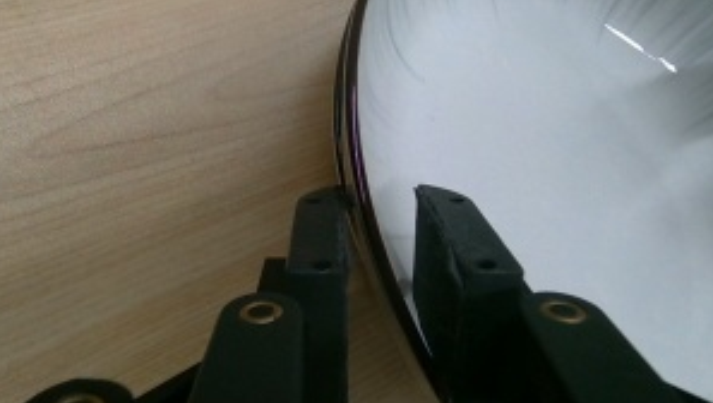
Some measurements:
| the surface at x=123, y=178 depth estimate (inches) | 5.3 |
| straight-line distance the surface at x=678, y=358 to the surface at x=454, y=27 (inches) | 4.8 |
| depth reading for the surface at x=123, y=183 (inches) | 5.3 |
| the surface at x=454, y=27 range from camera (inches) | 6.4 |
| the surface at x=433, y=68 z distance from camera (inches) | 6.3 |
